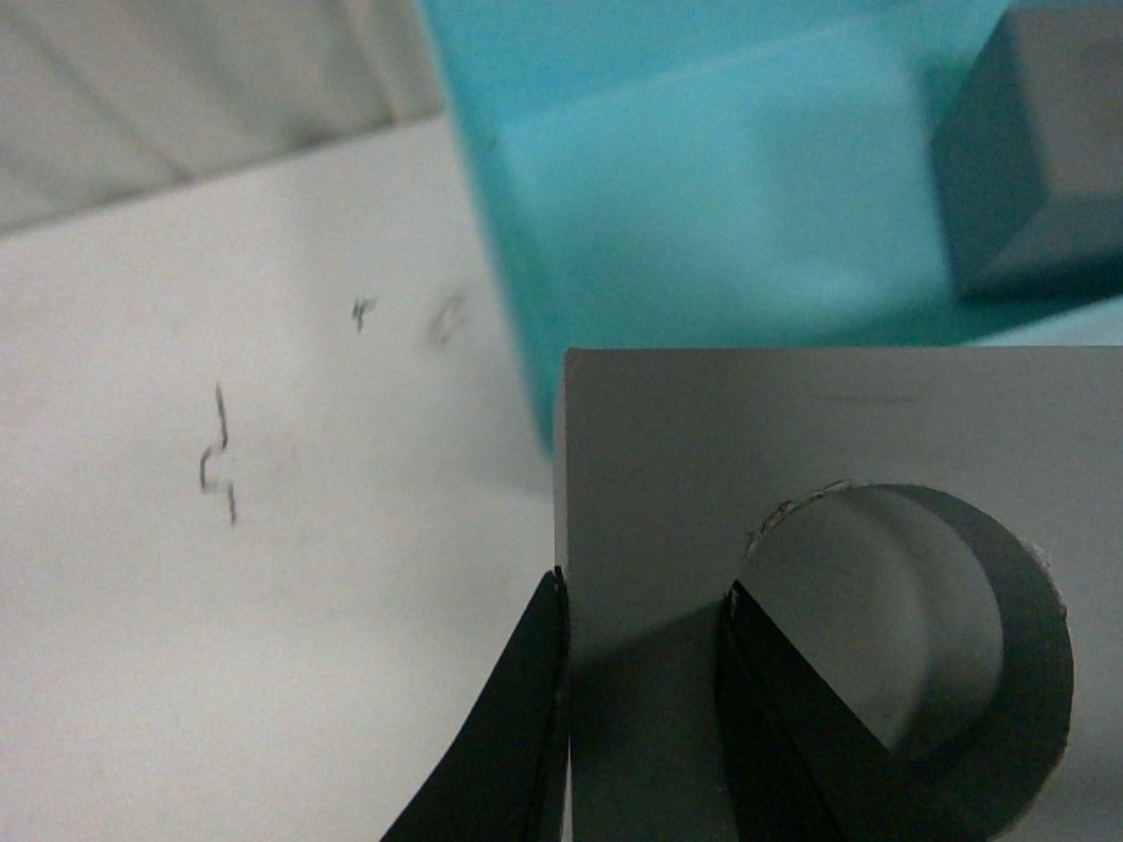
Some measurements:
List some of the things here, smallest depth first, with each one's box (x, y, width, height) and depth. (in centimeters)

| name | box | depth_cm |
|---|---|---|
| white curtain | [0, 0, 440, 230] | 32.0 |
| blue tray | [425, 0, 658, 440] | 35.4 |

